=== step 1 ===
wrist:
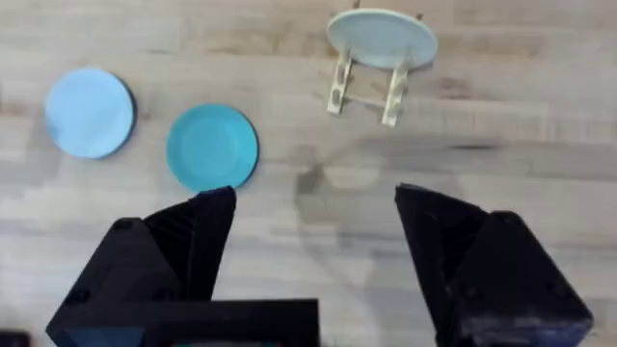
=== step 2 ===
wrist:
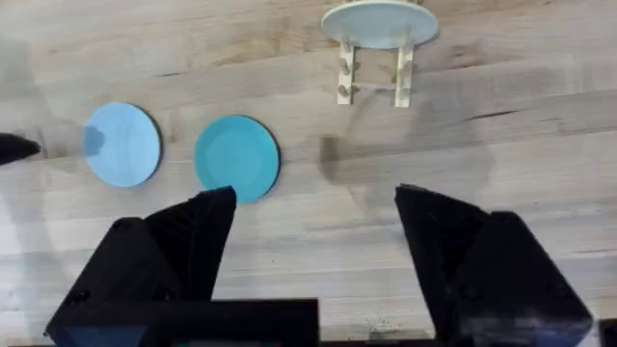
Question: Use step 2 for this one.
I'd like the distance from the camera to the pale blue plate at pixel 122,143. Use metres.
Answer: 0.487

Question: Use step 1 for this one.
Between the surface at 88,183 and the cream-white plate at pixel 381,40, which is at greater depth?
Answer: surface at 88,183

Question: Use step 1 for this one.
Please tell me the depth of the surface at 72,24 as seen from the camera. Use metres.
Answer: 0.457

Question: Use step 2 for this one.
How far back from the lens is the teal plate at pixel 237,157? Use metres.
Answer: 0.459

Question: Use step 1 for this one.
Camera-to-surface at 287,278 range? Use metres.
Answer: 0.443

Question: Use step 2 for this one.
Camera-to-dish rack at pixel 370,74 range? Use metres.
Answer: 0.423

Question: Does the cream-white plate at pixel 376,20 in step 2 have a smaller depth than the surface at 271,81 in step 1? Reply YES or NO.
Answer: YES

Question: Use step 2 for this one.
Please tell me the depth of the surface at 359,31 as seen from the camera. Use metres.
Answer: 0.369

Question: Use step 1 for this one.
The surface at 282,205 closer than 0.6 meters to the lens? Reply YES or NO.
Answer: YES

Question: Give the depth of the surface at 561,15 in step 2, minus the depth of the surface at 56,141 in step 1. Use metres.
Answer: -0.071

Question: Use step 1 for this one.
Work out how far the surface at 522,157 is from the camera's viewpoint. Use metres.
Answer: 0.417

